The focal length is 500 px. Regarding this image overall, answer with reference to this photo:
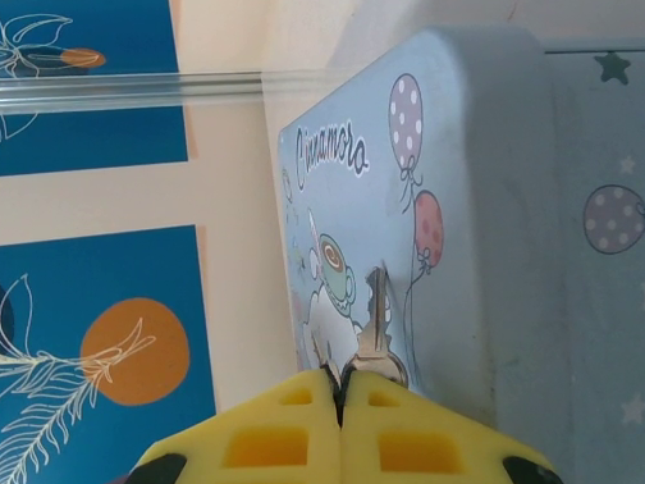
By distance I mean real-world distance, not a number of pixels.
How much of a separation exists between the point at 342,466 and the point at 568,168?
59mm

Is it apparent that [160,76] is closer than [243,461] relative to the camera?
No

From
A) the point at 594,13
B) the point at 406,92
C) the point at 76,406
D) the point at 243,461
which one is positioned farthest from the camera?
the point at 76,406

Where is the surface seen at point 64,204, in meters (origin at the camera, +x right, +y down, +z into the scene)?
(-0.406, -0.060, 0.799)

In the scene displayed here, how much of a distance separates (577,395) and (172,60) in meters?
0.81

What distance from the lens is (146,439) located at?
784 millimetres

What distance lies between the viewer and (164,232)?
2.704 feet

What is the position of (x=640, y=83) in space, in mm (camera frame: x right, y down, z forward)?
(56, -28, 85)

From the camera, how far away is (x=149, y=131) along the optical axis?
83.8cm

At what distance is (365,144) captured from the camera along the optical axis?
4.69 inches

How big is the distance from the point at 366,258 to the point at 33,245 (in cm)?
80.0

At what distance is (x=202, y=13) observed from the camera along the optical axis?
25.86 inches

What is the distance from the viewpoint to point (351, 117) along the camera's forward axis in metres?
0.13

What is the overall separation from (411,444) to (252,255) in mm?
785

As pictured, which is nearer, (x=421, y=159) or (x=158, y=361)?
(x=421, y=159)

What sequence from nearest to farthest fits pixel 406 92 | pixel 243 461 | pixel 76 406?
pixel 243 461 < pixel 406 92 < pixel 76 406

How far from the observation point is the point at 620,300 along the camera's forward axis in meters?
0.09

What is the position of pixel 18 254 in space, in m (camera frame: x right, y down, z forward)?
(-0.464, 0.018, 0.778)

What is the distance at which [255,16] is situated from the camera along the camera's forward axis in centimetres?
67.8

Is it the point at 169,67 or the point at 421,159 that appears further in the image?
the point at 169,67

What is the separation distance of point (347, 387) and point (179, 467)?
31 mm

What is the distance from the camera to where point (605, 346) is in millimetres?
89

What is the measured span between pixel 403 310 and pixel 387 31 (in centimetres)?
22.1
